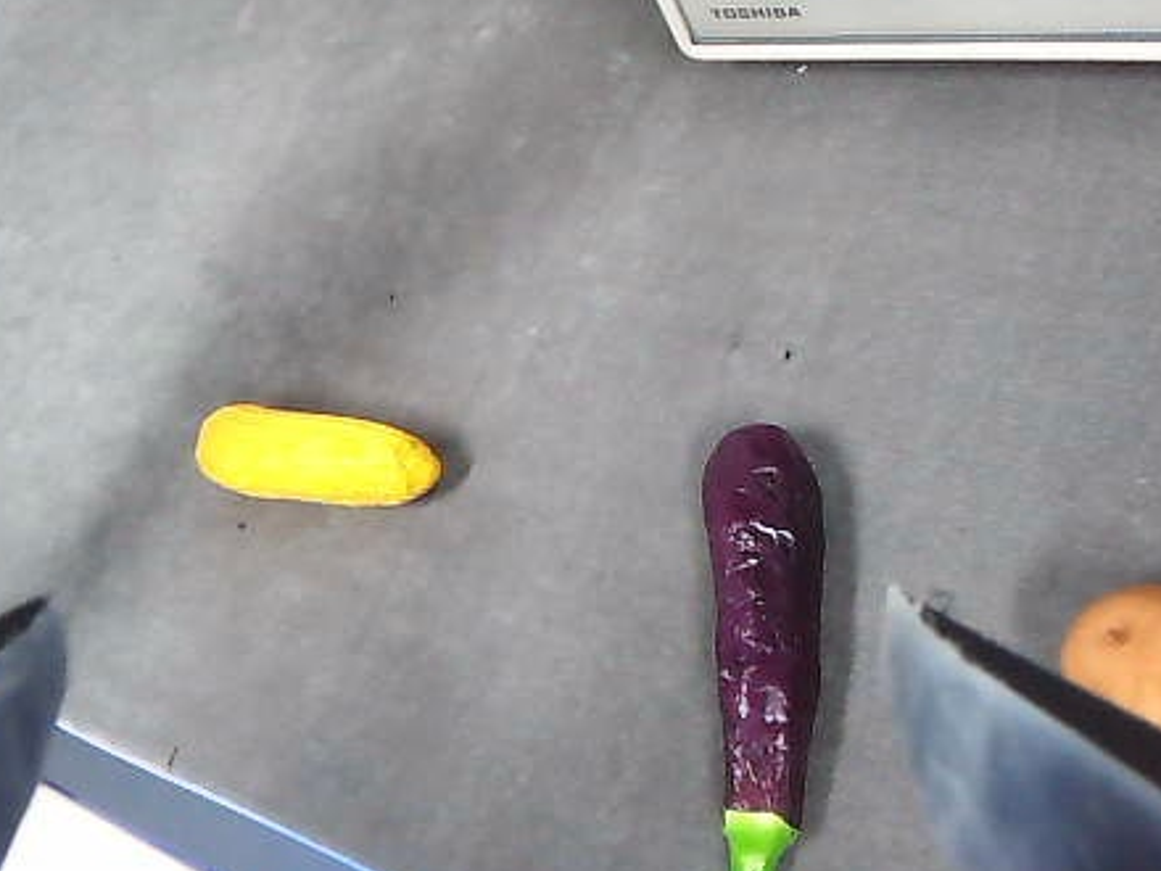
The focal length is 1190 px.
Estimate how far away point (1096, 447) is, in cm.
42.9
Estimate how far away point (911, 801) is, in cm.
40.6
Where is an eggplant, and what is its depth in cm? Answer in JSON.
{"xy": [761, 479], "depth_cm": 44.0}
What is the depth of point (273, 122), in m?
0.73
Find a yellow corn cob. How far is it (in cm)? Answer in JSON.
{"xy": [262, 452], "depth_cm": 55.3}
